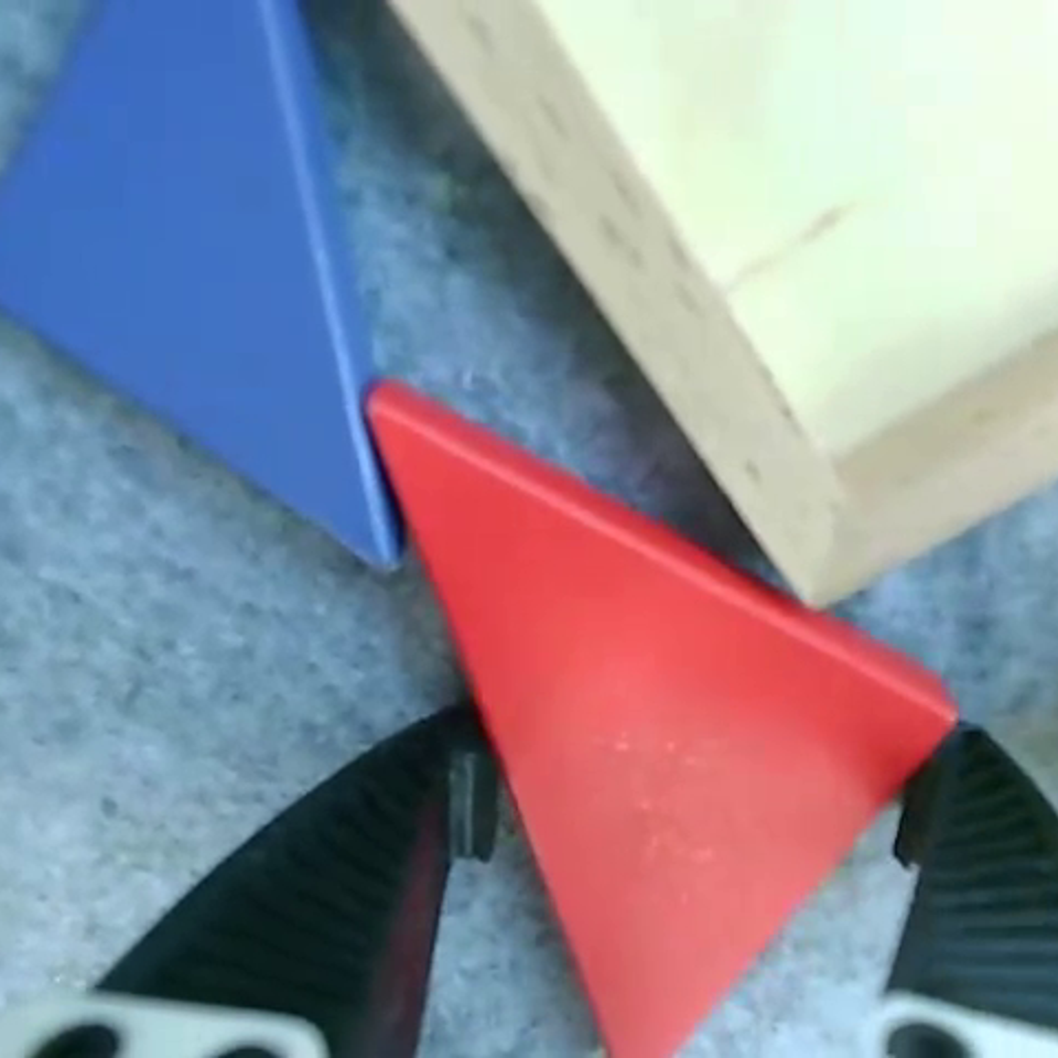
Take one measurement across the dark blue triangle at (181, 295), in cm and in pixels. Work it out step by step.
Actual span: about 2.8 cm
Opposite edges: (28, 326), (348, 262)
Apparent span = sqrt((348 - 28)^2 + (326 - 262)^2) = 326 px
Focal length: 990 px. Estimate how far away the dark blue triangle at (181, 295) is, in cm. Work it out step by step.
Depth = focal length * actual span / apparent span = 990 * 2.8 / 326 = 8.5 cm
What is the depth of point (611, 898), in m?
0.112
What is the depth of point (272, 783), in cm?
11.8
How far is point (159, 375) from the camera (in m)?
0.088
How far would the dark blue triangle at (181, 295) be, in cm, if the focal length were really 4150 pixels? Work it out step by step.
Depth = focal length * actual span / apparent span = 4150 * 2.8 / 326 = 35.6 cm
